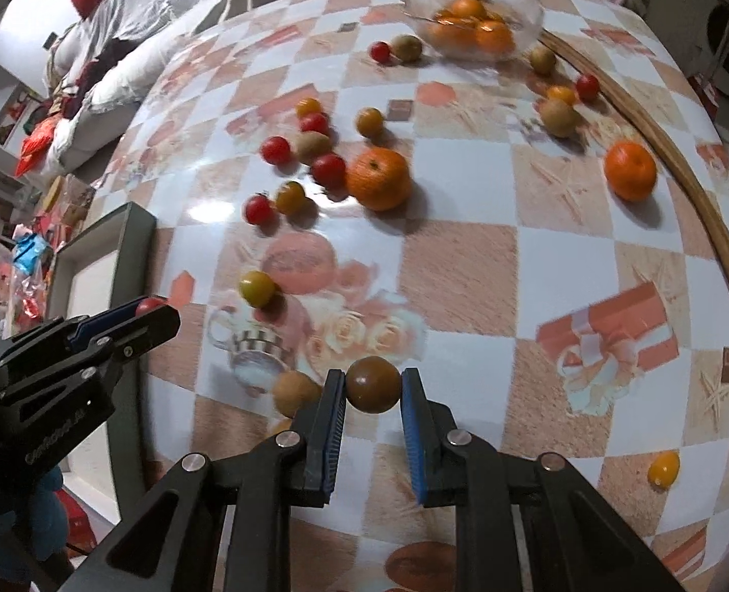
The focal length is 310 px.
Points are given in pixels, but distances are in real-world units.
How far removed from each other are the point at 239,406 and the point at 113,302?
13.7 cm

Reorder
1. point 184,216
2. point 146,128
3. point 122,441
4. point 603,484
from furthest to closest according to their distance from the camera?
point 146,128 → point 184,216 → point 122,441 → point 603,484

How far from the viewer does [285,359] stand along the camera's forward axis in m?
0.18

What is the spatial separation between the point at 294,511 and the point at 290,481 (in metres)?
0.12

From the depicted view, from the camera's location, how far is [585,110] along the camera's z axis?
16.3 cm

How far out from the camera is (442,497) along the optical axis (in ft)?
0.20

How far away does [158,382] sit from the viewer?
7.95 inches

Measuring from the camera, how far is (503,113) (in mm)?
179

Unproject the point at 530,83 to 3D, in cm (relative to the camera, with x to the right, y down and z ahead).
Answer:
(12.9, -16.9, 18.0)

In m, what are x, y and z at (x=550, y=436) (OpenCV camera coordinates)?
(0.096, 0.073, 0.130)

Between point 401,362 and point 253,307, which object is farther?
point 253,307

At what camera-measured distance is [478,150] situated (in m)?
0.18

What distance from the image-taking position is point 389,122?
20.0 centimetres

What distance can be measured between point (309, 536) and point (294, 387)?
9.9 cm

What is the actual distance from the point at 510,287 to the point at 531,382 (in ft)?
0.17

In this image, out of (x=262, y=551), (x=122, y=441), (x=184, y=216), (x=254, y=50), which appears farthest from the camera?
(x=254, y=50)

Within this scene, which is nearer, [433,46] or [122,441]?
[122,441]

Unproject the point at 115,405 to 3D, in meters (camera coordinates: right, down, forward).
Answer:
(-0.192, 0.083, 0.173)

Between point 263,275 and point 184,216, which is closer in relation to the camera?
point 263,275

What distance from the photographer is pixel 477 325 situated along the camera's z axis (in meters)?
0.15

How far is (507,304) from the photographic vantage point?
0.15m

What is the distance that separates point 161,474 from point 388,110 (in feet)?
1.10

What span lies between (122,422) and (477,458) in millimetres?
251
